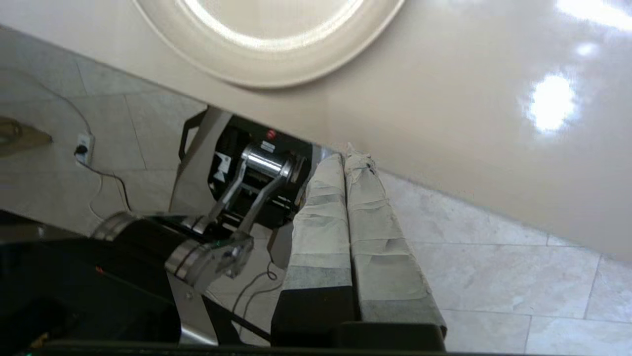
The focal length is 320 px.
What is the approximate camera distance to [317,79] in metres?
0.23

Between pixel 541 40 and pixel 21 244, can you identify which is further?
pixel 21 244

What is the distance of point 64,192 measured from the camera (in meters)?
1.61

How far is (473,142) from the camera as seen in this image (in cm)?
22.5

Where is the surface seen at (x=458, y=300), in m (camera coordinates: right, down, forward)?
(0.597, 0.514, 1.343)

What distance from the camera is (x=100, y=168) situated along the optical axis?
147.9cm

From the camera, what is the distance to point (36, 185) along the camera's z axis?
164.8cm

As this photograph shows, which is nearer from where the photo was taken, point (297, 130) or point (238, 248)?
point (297, 130)

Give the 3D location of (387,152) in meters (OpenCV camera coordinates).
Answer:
(0.053, -0.020, 0.239)

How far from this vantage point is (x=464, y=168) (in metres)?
0.23

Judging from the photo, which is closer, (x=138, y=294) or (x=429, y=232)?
(x=138, y=294)

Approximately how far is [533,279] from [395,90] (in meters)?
1.36

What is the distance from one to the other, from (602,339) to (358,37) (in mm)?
1696

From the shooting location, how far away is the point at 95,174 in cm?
150.3

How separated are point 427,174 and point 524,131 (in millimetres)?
69

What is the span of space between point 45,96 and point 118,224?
132.5cm

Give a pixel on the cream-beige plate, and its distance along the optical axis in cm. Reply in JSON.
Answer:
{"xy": [269, 39], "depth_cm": 22.5}

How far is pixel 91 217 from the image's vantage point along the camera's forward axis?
1646 millimetres
